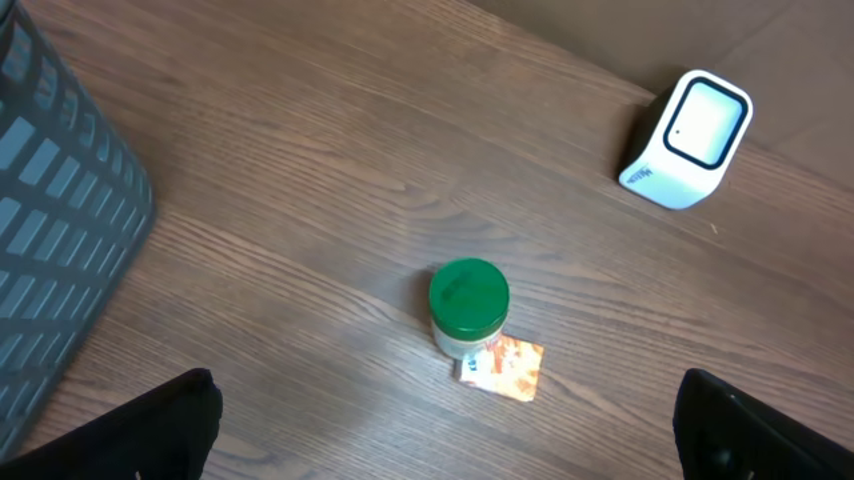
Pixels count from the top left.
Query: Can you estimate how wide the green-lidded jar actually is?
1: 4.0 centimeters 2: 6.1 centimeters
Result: 2
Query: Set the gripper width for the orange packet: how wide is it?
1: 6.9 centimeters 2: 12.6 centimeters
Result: 1
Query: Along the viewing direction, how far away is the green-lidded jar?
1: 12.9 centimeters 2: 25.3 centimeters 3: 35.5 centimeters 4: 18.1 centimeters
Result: 3
